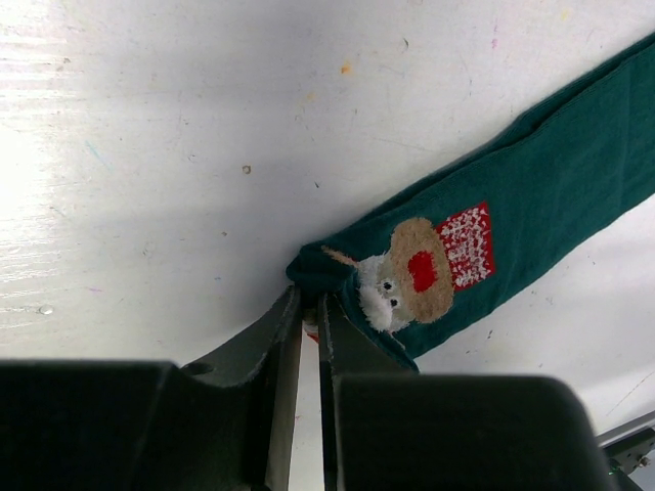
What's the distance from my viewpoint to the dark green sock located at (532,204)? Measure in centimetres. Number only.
17.4

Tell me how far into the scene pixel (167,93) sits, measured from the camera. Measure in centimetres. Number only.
10.7

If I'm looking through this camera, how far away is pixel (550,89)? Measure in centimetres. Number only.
15.9

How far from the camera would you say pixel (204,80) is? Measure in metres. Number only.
0.109

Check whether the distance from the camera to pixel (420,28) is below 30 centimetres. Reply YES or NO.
YES.

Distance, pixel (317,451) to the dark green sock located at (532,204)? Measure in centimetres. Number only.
16.5

